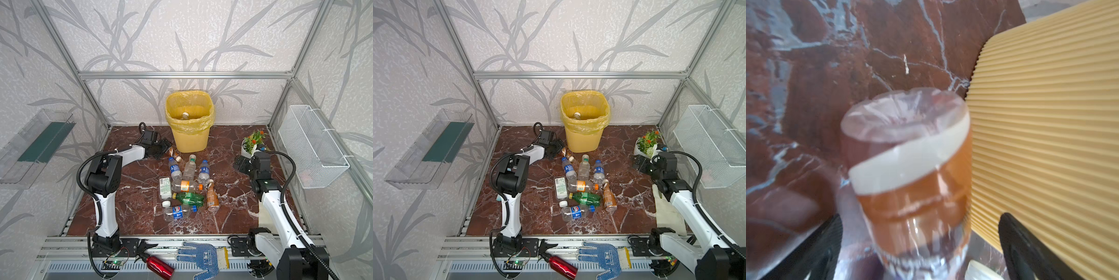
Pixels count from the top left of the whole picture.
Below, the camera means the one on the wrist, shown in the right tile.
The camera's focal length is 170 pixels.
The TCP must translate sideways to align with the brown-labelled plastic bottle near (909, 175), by 0.3 cm left.
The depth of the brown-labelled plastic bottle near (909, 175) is 5.7 cm.
